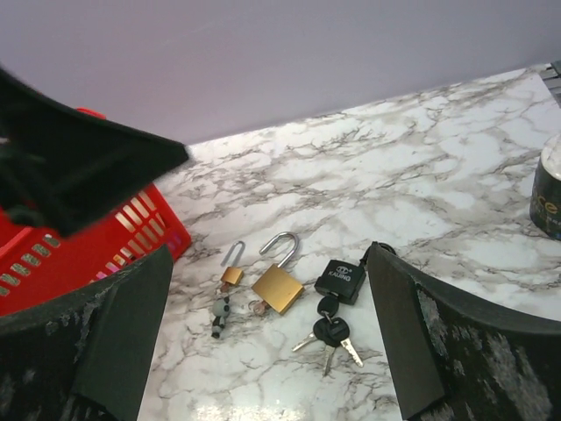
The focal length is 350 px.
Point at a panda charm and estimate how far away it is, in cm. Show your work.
Pixel: (221, 307)
Opposite edges: (220, 333), (221, 298)
Span in pixels = √((221 - 220)² + (333 - 298)²) = 35 px
Real span ≈ 4.7 cm
Depth = focal length · real span / span in pixels = 350 · 4.7 / 35 = 47.0 cm
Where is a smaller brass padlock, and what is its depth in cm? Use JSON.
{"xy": [232, 275], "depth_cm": 54.0}
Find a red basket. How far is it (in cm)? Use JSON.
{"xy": [44, 267], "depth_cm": 43.6}
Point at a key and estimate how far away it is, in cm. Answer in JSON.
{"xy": [337, 331], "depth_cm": 42.2}
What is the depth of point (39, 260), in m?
0.429
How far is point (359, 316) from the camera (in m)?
0.441
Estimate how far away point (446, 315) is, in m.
0.080
